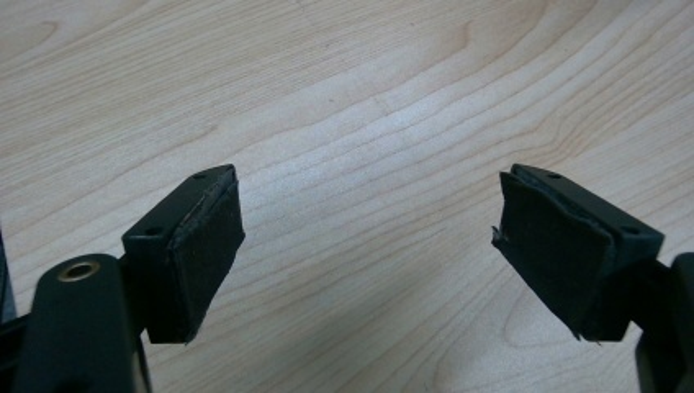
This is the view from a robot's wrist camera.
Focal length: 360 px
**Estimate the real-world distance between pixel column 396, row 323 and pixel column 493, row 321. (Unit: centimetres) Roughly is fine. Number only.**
3

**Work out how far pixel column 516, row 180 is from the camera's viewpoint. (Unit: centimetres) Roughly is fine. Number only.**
10

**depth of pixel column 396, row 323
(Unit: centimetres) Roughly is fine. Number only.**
13

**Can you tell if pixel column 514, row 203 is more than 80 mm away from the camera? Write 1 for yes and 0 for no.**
1

